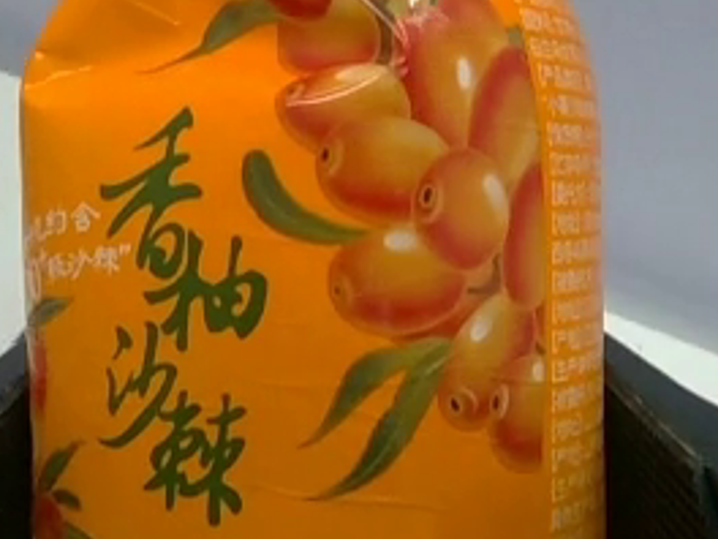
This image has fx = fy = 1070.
What distance is there between the point at <613, 300> and the bottle at pixel <308, 249>?
67.5 centimetres.
What distance is there between the point at <39, 328> and the point at <656, 338>?
66.3 centimetres.
What distance is there between the point at <142, 406> and the point at <91, 132>?
2.5 centimetres.
